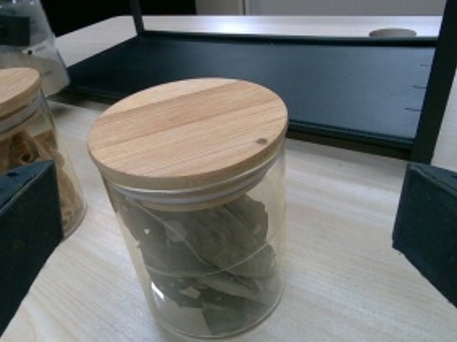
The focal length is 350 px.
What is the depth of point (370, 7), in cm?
156.2
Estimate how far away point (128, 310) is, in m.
0.171
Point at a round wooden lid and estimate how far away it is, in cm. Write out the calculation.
Pixel: (192, 131)
Edge pixels: (88, 146), (285, 122)
Apparent span = √((285 − 88)² + (146 − 122)²) = 198 px
Actual span ≈ 7.2 cm
Depth = focal length × actual span / apparent span = 350 × 7.2 / 198 = 12.7 cm
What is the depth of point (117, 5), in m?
1.243
